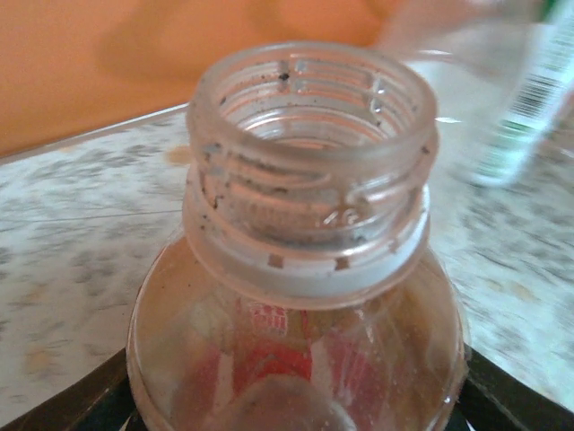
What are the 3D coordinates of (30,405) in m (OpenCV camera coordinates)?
(-0.130, 0.097, 0.176)

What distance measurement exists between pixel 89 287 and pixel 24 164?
0.153 meters

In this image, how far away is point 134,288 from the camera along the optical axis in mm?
223

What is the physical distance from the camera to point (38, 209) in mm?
264

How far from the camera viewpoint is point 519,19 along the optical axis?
0.224 metres

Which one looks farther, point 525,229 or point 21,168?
point 21,168

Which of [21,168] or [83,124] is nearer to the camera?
[21,168]

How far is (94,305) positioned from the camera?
0.702 feet

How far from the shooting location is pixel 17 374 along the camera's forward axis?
18.6cm

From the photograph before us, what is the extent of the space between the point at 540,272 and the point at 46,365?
31.8 centimetres

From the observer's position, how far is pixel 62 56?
311 mm

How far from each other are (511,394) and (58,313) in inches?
9.19

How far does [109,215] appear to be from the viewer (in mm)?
264

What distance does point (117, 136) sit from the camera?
32.9 cm

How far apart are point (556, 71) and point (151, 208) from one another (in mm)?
295

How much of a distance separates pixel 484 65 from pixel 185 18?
0.921 ft

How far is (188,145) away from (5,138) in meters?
0.174

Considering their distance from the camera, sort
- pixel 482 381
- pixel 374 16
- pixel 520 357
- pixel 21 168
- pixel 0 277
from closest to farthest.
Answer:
pixel 482 381 → pixel 520 357 → pixel 0 277 → pixel 21 168 → pixel 374 16

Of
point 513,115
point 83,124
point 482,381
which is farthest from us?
point 83,124

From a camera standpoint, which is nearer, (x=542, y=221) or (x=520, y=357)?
(x=520, y=357)

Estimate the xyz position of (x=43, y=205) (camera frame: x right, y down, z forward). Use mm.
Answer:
(-188, -7, 268)

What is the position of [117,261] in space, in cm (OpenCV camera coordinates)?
(-11.6, 3.2, 23.6)

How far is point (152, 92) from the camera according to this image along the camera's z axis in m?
0.378
